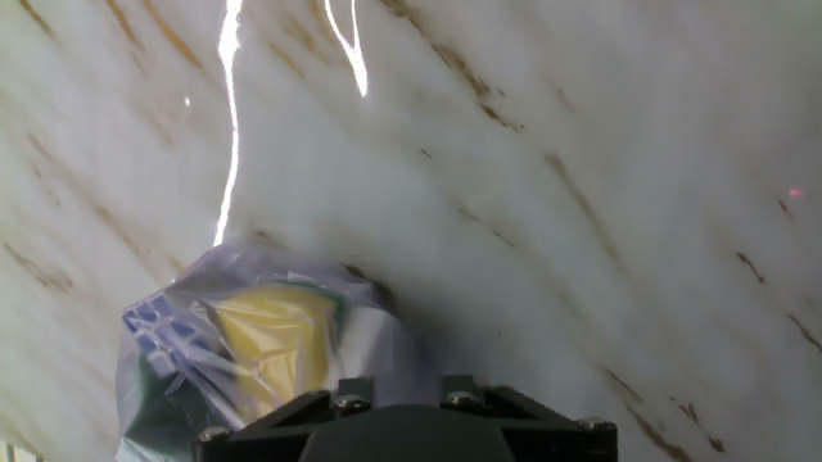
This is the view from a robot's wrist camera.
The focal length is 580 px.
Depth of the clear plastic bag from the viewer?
0.357 metres
